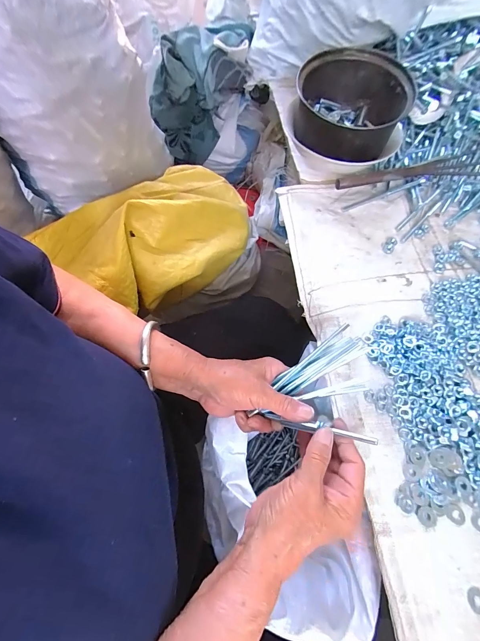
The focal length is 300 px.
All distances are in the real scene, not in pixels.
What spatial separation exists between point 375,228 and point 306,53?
0.394 meters

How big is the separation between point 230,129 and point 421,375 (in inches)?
28.03

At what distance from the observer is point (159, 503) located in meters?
0.255

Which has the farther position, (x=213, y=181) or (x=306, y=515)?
(x=213, y=181)

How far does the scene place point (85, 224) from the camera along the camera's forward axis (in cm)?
53.0

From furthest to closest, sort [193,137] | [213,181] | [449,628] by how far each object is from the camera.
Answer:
[193,137]
[213,181]
[449,628]

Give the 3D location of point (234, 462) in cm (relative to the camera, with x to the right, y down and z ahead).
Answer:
(-0.8, 19.4, 40.9)

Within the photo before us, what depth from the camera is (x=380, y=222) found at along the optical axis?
0.477 metres

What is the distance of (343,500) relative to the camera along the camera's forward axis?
25.3 centimetres

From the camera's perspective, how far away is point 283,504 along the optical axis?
0.807ft

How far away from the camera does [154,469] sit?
0.267 metres

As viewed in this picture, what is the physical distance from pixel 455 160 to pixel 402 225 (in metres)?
0.177

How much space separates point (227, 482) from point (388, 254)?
1.323 feet

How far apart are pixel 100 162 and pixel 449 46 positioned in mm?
675

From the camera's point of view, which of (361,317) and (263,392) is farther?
(361,317)

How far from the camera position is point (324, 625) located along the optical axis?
0.987 ft

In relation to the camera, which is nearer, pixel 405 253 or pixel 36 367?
pixel 36 367

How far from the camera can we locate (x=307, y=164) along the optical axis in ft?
1.708

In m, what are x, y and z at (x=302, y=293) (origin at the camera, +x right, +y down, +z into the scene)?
(0.091, -0.040, 0.429)

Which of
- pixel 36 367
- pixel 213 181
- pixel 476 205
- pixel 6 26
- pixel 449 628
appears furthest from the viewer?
pixel 213 181

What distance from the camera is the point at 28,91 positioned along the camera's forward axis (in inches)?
16.23

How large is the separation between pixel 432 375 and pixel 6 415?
0.417m

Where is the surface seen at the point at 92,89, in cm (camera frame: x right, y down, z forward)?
(-21.3, -33.3, 43.0)
